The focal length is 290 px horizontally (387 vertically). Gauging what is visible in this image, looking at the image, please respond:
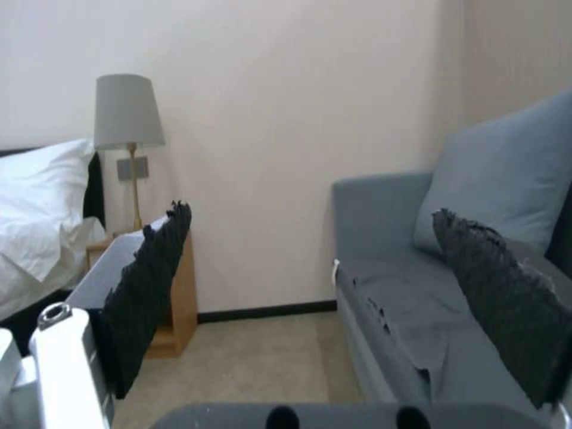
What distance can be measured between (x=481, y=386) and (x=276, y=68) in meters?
1.446

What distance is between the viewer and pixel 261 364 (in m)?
1.277

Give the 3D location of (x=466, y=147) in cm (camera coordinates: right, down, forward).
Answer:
(73.9, -21.2, 118.5)

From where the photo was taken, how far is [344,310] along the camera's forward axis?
1.167 m

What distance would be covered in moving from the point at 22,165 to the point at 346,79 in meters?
1.725

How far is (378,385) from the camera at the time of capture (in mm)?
714

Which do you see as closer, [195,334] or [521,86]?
[521,86]

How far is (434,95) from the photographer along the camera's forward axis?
1.608 metres

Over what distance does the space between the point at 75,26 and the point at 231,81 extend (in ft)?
2.943

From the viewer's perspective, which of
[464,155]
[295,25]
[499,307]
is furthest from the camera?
[295,25]

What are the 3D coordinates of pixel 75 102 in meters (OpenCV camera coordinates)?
(-1.210, -0.492, 1.649)

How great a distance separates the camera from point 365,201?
1.505 m

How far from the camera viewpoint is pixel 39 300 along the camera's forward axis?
3.629 ft

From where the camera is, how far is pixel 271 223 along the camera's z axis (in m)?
1.683

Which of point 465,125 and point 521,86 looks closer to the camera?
point 521,86

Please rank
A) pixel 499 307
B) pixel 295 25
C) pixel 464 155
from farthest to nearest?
pixel 295 25, pixel 464 155, pixel 499 307

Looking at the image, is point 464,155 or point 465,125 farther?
point 465,125

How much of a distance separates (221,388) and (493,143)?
4.045 ft

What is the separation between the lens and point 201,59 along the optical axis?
1.612 m

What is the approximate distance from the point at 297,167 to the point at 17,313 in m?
1.293

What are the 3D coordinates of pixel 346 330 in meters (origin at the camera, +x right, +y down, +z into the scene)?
(0.247, 0.356, 1.197)

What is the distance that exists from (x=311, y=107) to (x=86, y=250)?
1.258m

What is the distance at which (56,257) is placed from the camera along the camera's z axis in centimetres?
109.1
